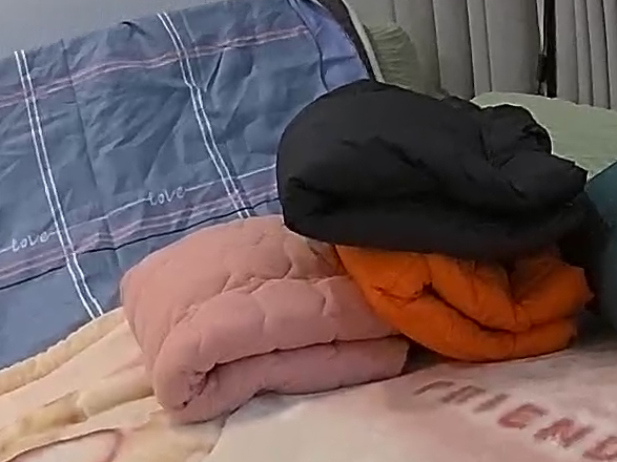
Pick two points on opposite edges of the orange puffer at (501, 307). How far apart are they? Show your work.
True size ~ 17.9 cm
Endpoints: (366, 303), (583, 310)
Size in pixels = sqrt((583 - 366)**2 + (310 - 303)**2) = 217 px
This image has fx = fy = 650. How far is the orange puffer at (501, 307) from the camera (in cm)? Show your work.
Depth = focal length * true size / size in pixels = 650 * 17.9 / 217 = 53.6 cm
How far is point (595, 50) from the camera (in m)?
1.120
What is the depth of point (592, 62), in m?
1.134
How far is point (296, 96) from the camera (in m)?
1.186
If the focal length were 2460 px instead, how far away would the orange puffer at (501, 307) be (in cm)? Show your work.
Depth = focal length * true size / size in pixels = 2460 * 17.9 / 217 = 202.9 cm
